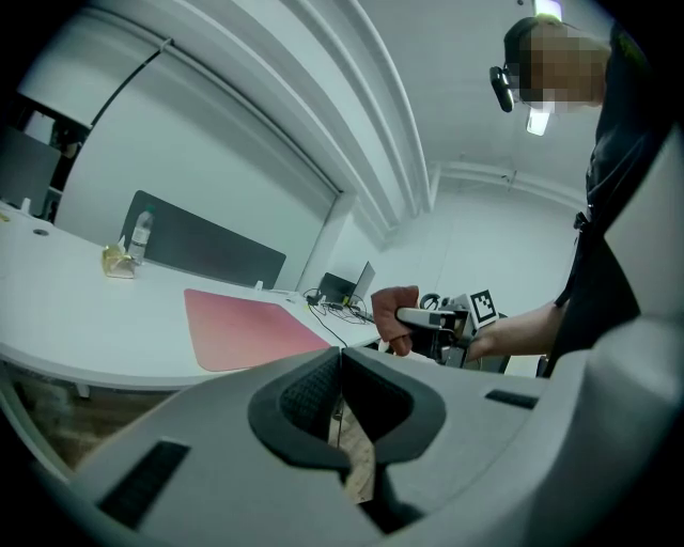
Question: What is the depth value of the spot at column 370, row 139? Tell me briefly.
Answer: Maybe 118.8 cm.

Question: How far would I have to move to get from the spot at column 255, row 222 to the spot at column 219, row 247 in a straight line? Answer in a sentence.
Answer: I'd say 41.6 cm.

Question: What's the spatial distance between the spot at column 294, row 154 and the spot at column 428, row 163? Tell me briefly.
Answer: About 195.7 cm.

